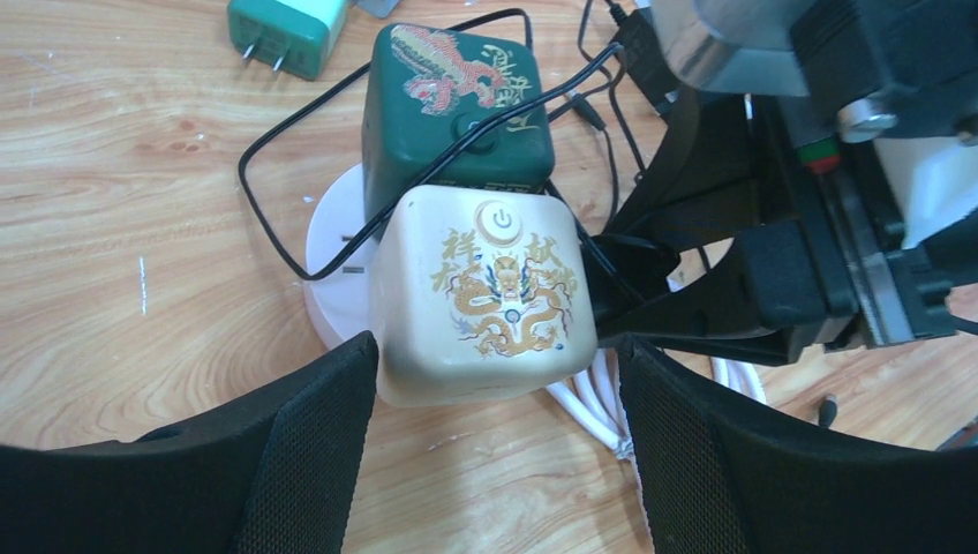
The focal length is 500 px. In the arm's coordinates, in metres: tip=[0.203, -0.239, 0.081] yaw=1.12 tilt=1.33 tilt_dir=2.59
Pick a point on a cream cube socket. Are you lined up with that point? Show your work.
Cream cube socket: pixel (480, 300)
Going straight down, the gripper lands at: (495, 344)
Gap right in the image ~ -0.010 m
Gap up in the image ~ 0.005 m
Image right, in the arm's axes = (cos(yaw), sin(yaw)) = (cos(1.12), sin(1.12)) = (0.436, 0.900)
Image up, in the arm's axes = (-sin(yaw), cos(yaw)) = (-0.900, 0.436)
Move = gap right * image right + gap up * image up = -0.010 * (0.436, 0.900) + 0.005 * (-0.900, 0.436) = (-0.009, -0.007) m
New position = tip + move = (0.203, -0.239) + (-0.009, -0.007) = (0.194, -0.246) m
Distance to move = sqrt((-0.009)**2 + (-0.007)**2) = 0.011 m
Lined up (within 0.02 m)? 0.011 < 0.02, so yes
